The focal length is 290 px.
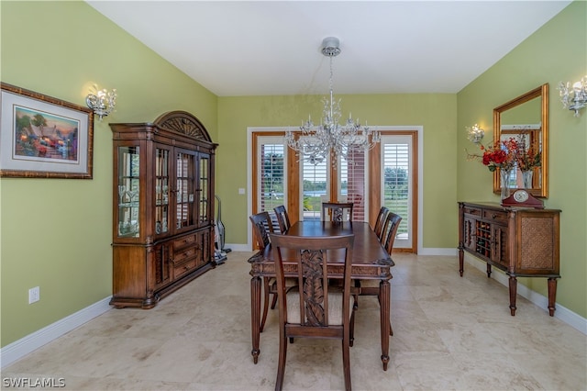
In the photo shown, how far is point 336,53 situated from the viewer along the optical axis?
11.1ft

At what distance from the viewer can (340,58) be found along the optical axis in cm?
365

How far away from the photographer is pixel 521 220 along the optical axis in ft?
8.91

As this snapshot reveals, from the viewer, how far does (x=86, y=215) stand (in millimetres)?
2648

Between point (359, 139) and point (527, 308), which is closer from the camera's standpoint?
point (527, 308)

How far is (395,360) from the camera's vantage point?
80.8 inches

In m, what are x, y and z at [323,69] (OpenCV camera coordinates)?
(0.41, -1.74, 3.99)

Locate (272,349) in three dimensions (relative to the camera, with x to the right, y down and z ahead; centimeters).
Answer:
(-16, 117, 221)

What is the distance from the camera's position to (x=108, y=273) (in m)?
2.90

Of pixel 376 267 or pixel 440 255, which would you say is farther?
pixel 440 255

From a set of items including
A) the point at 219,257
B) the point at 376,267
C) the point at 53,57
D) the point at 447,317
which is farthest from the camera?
the point at 219,257

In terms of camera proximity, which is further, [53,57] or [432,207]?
[432,207]

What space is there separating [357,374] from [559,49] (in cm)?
339

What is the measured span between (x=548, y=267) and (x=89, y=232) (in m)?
4.30

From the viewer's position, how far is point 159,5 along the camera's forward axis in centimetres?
261

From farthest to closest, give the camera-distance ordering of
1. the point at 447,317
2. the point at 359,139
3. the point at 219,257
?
the point at 219,257 → the point at 359,139 → the point at 447,317

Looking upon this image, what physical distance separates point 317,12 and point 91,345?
3412 millimetres

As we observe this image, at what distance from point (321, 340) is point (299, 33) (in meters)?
2.96

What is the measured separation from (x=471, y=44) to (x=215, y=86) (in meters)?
3.66

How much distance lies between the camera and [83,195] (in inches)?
102

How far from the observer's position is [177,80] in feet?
13.2

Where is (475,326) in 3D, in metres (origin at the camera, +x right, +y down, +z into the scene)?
(1.61, 1.16, 2.55)

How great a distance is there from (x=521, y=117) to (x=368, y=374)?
3.22 m
